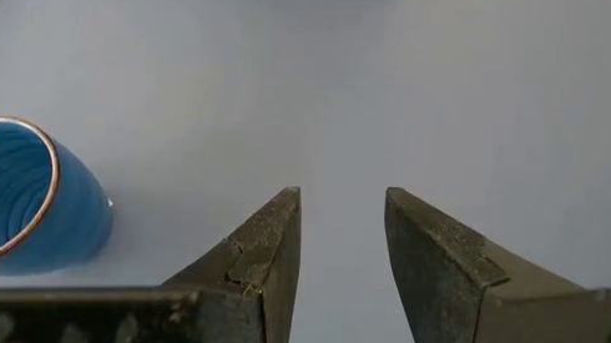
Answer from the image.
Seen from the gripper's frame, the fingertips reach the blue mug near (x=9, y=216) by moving 22.3 centimetres to the left, 9.7 centimetres down and 15.0 centimetres forward.
